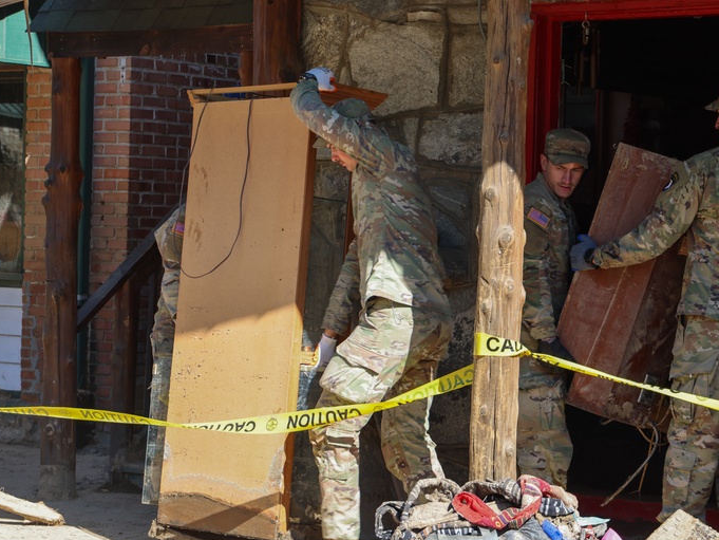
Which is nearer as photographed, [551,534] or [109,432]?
[551,534]

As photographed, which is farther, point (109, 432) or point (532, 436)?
point (109, 432)

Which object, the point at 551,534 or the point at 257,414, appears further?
the point at 257,414

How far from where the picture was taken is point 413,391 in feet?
37.8

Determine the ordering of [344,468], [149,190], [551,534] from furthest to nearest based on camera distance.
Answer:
[149,190] → [344,468] → [551,534]

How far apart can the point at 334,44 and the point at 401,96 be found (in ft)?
1.98

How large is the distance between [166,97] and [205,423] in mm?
7194

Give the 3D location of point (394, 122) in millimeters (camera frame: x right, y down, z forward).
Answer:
(189, -800, 13991)

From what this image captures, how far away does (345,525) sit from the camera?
470 inches

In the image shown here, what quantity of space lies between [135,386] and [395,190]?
5.53 metres

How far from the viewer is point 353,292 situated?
41.4ft

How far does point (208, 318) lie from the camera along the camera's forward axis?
13.0 m

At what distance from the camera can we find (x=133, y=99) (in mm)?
18977

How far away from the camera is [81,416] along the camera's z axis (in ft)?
40.9

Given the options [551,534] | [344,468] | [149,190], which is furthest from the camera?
[149,190]

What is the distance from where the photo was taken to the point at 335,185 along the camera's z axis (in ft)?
46.5

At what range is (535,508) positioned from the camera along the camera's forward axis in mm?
9475

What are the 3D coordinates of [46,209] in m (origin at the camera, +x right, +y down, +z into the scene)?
(-1.96, -0.38, 16.27)

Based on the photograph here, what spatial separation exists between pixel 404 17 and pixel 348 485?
308 centimetres

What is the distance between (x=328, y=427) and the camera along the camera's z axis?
39.0ft

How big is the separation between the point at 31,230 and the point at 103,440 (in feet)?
5.71

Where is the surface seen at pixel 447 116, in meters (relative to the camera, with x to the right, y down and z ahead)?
(0.46, -0.81, 13.67)

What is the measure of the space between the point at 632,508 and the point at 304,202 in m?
2.53
